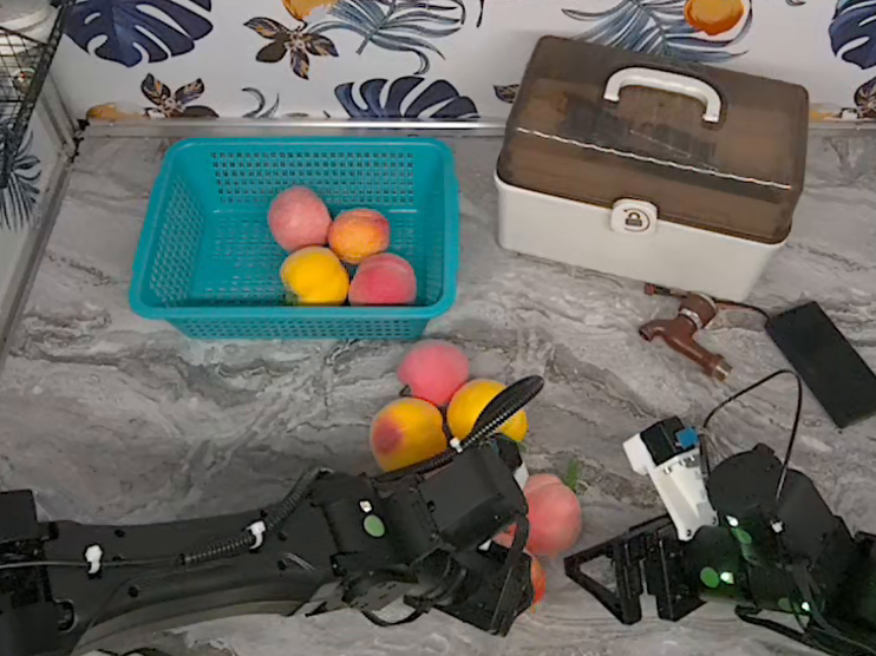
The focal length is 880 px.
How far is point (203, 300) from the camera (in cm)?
105.5
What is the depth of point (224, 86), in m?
1.246
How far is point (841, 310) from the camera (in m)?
1.056
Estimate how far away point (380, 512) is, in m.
0.605
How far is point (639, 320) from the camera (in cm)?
104.3
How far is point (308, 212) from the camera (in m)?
1.060
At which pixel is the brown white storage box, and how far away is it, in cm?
(677, 169), 91.5 cm
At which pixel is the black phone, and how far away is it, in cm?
(842, 379), 98.2 cm
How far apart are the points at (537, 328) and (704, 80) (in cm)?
34.1
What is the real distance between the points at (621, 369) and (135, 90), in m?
0.768
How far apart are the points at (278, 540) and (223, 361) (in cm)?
48.8
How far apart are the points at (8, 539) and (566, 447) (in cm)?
61.5
